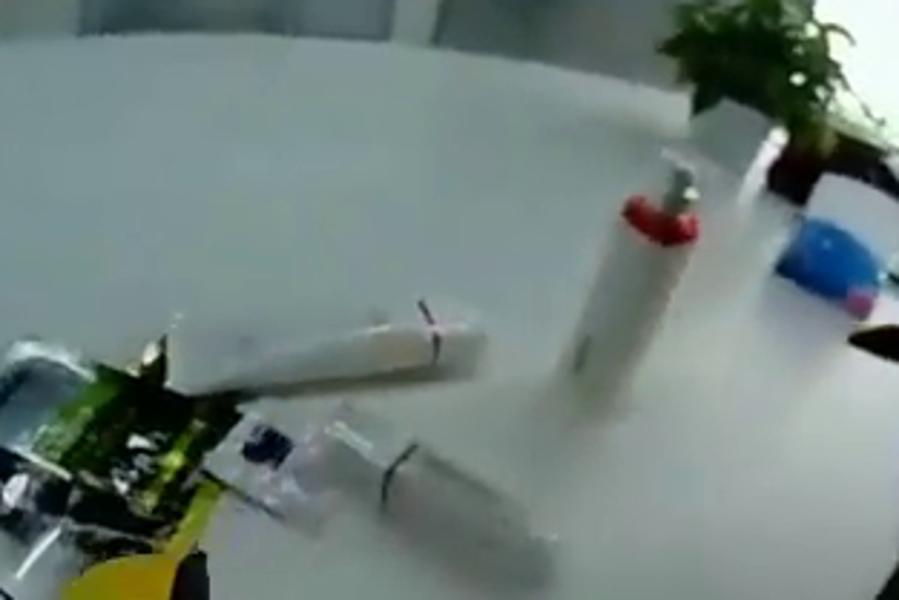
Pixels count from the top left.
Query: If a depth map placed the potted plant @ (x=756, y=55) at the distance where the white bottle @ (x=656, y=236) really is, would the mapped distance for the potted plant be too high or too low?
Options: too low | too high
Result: too low
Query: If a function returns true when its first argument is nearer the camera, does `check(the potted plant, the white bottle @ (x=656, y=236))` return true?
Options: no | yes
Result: no
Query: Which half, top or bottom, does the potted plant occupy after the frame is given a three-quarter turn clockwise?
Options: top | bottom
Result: top
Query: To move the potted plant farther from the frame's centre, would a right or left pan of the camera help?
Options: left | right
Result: left
